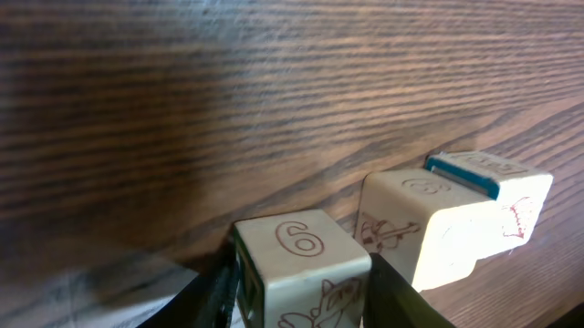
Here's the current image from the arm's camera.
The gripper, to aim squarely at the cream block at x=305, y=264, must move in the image up.
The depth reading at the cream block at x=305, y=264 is 75 millimetres.
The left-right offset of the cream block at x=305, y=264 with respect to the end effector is 4 millimetres to the right.
